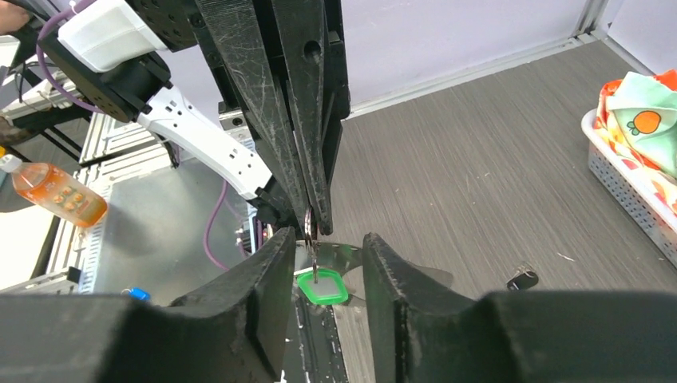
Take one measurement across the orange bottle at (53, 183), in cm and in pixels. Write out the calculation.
Actual size ≈ 7.9 cm
Edge pixels: (41, 206), (61, 170)
Apparent size = sqrt((61 - 41)^2 + (206 - 170)^2) = 41 px
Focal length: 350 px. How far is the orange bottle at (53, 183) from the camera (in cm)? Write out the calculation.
Depth = focal length * actual size / apparent size = 350 * 7.9 / 41 = 67.4 cm
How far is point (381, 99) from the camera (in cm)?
82.0
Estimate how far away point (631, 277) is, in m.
0.496
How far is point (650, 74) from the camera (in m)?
0.691
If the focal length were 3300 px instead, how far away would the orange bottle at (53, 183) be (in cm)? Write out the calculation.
Depth = focal length * actual size / apparent size = 3300 * 7.9 / 41 = 635.9 cm
